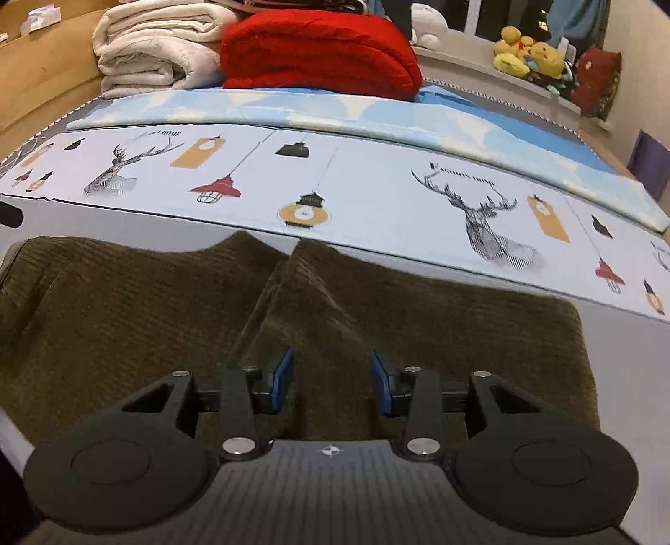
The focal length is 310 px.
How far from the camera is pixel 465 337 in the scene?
0.210m

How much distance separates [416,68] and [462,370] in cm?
80.6

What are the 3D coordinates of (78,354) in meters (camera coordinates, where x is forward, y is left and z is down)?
(0.196, 0.213, 0.061)

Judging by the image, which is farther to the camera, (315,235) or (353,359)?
(315,235)

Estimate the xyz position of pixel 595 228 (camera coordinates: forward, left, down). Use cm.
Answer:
(43.8, -50.5, -10.3)

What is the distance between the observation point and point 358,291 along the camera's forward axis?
0.761 feet

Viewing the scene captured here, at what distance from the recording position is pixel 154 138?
53.2 cm

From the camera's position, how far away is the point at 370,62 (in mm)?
653

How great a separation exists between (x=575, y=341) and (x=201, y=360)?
11.83 inches

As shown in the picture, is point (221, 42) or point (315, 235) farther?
point (221, 42)

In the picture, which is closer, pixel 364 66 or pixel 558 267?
pixel 558 267

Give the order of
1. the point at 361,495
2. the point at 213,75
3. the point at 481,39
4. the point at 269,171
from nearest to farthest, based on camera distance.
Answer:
the point at 361,495 < the point at 269,171 < the point at 213,75 < the point at 481,39

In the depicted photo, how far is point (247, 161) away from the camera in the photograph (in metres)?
0.460

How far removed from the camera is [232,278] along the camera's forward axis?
259mm

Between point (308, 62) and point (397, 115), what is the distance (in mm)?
294

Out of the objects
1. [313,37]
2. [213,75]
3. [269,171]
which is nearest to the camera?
[269,171]

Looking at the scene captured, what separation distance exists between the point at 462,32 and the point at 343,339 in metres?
2.201

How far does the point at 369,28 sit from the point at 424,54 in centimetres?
51.6

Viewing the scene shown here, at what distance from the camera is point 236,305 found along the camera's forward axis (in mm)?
248

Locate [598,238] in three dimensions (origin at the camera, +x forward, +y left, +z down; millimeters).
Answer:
(414, -484, -79)

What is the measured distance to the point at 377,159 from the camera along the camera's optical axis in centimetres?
49.0

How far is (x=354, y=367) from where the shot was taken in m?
0.205

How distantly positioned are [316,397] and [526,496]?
170 mm
